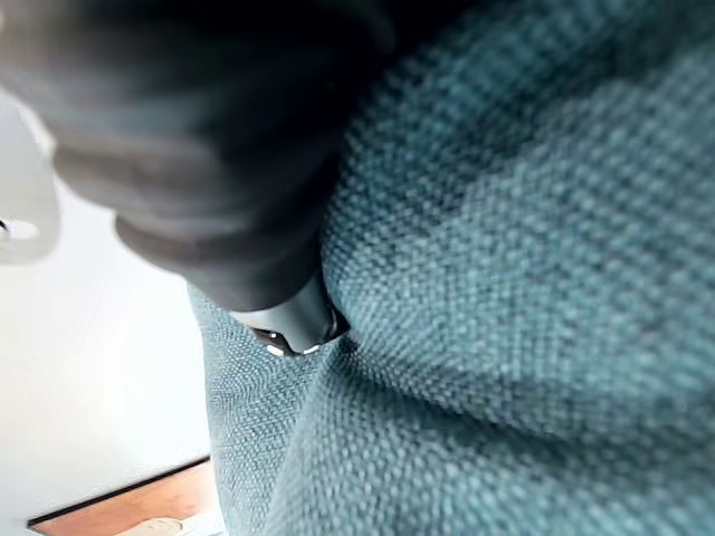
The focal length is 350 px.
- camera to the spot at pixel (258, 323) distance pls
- 8.3 centimeters, roughly.
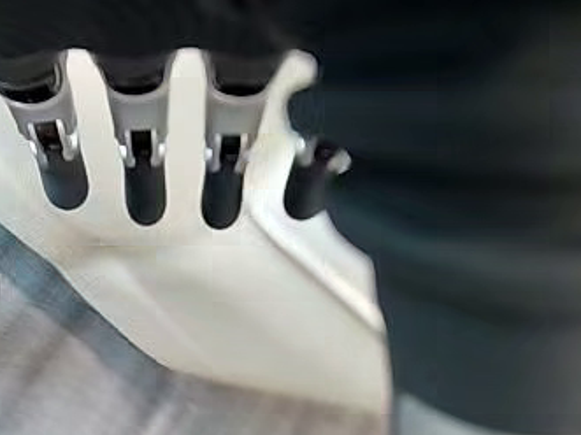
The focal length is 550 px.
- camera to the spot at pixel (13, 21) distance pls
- 8.2 centimeters, roughly.
